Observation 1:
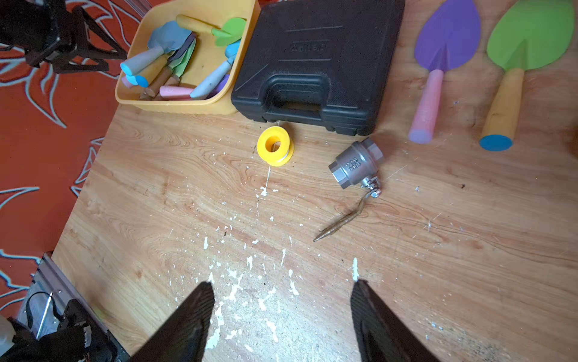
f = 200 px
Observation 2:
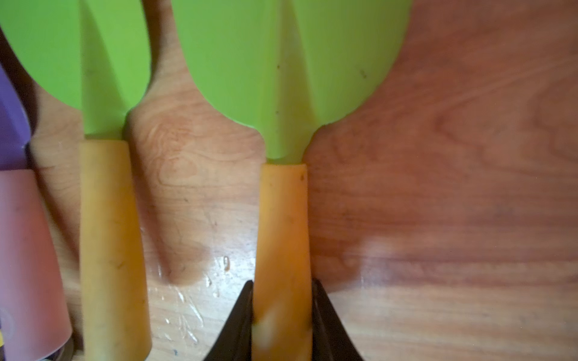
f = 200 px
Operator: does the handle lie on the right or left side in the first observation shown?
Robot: Right
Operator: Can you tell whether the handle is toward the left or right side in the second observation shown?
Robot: Left
